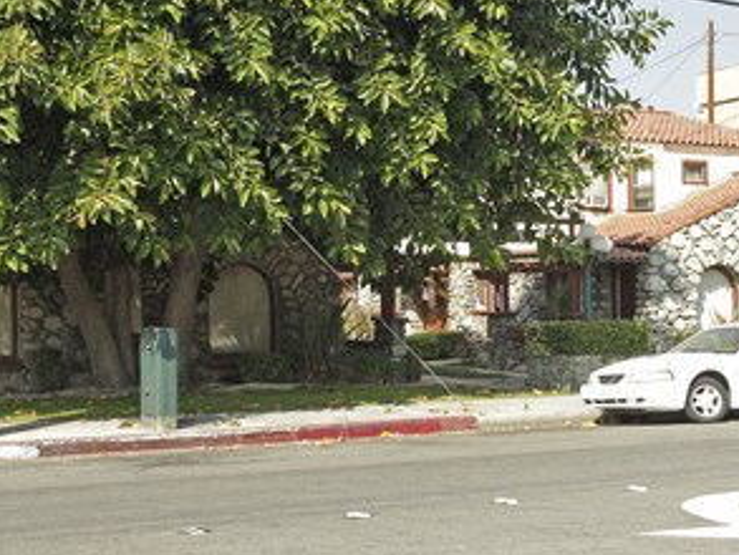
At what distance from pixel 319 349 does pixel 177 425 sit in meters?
8.98

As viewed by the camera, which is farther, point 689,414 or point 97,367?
point 97,367

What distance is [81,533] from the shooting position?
31.4 feet

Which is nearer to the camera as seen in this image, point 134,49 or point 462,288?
point 134,49

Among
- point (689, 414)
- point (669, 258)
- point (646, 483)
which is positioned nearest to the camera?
point (646, 483)

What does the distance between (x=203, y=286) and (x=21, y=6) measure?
35.1 feet

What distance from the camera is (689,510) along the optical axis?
1013 cm

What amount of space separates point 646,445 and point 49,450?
22.3 ft

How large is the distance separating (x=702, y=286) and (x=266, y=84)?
16.5m

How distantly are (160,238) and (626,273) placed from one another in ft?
57.0

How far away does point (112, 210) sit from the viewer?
16509 mm

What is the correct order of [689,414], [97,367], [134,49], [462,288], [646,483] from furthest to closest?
[462,288] > [97,367] > [689,414] > [134,49] > [646,483]

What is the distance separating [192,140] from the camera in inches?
655

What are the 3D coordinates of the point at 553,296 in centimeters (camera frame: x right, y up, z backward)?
(462, -47, -3429)

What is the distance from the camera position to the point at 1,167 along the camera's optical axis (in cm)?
1704

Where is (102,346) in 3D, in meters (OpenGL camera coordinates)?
(-4.57, -1.18, -23.40)

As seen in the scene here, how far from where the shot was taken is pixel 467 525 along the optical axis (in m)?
9.62

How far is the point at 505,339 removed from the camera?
3101 cm

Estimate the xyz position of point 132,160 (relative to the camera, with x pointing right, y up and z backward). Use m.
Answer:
(-2.82, 1.40, -16.21)

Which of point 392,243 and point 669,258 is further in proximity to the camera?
point 669,258

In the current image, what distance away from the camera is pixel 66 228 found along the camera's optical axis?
1736 cm

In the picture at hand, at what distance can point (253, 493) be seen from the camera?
11.6 meters

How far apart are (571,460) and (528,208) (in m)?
8.20
